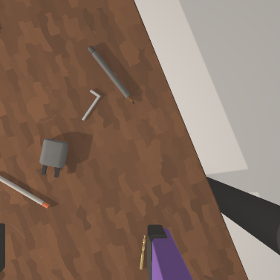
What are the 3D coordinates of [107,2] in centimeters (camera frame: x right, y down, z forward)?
(-5.6, -23.9, 44.3)

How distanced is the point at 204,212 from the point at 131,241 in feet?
0.444

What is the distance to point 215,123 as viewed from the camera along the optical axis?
3.705ft

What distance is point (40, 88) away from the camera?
1.425 ft

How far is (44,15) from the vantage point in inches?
17.23

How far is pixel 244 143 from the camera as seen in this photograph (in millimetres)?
1132

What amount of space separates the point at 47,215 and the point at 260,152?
98.2 centimetres

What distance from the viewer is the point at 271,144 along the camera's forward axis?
3.731 ft

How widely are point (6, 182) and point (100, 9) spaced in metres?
0.340

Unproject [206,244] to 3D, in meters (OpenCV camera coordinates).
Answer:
(0.113, 0.178, 0.440)

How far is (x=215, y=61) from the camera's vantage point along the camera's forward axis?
1136 millimetres

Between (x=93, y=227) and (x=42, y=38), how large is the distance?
340 millimetres

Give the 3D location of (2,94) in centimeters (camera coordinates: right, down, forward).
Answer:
(-23.9, -7.8, 43.1)

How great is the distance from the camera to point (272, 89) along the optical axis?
114.3 cm

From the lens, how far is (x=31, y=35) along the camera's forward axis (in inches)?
17.16

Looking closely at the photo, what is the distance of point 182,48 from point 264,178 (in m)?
0.670

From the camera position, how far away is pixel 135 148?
0.439m
